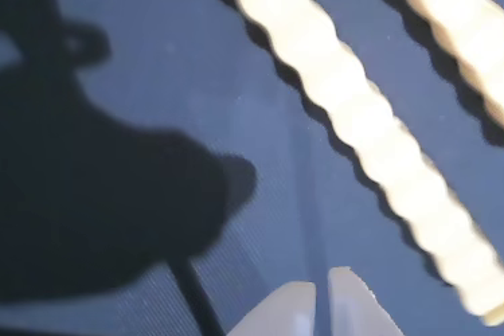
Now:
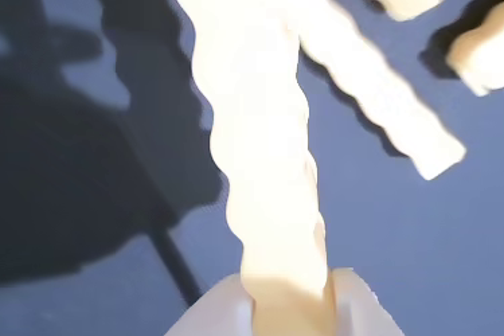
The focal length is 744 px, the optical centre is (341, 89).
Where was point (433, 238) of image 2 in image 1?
out of view
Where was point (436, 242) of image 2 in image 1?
out of view
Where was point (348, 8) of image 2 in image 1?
out of view
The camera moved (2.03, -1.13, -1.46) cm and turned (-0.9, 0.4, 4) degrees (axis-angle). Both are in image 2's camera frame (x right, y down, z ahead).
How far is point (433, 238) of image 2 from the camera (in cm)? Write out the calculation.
Same point in image 1: out of view, so can't triangulate
Depth by eye ≈ 16.8 cm
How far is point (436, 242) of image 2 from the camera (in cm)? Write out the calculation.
Same point in image 1: out of view, so can't triangulate
Depth by eye ≈ 16.8 cm
